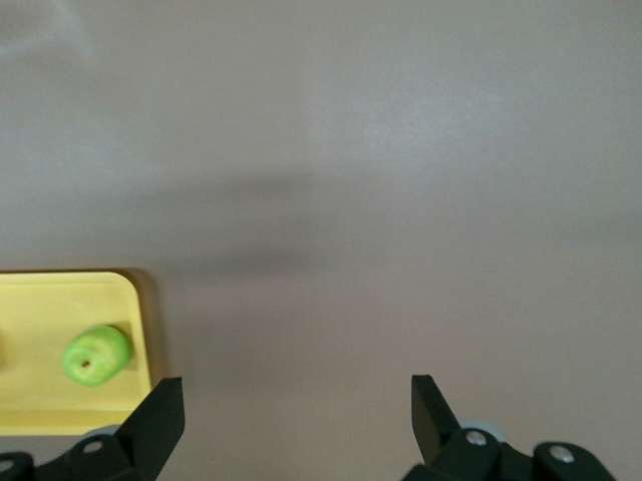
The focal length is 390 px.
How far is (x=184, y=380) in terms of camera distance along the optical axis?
60.6 centimetres

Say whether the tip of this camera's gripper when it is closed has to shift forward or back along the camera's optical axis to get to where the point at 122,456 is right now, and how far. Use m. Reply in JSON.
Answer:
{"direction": "back", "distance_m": 0.063}

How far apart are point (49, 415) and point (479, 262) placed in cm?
70.7

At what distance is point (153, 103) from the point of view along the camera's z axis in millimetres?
517

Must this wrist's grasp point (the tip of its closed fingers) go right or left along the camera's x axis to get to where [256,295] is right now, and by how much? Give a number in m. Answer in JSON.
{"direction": "left", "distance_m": 0.087}

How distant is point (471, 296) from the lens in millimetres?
555

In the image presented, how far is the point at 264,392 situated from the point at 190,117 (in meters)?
0.419

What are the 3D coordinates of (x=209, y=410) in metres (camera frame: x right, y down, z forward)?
(-0.182, 0.269, 0.616)

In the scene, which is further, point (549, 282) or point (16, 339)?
point (16, 339)

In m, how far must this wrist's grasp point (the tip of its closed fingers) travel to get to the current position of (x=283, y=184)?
0.396

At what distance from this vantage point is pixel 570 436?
59.7cm

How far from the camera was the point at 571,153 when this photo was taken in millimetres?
506

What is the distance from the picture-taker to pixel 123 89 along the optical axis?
0.515 meters

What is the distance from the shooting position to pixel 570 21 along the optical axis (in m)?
0.472

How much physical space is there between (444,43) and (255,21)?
0.791 ft

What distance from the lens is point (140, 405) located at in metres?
0.126

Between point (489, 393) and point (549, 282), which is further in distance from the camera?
point (489, 393)

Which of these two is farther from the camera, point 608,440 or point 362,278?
point 608,440

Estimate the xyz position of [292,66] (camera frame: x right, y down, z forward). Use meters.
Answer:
(-0.040, -0.227, 0.499)

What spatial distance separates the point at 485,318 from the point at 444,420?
49.2 cm

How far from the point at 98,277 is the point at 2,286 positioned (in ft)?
0.563

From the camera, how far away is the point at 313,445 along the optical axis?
0.621 meters

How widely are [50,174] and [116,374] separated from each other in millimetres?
314

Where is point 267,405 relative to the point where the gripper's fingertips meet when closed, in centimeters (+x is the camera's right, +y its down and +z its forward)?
(-7.7, 19.7, 44.4)

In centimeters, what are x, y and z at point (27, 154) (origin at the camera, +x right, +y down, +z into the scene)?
(-41.5, -12.3, 54.0)
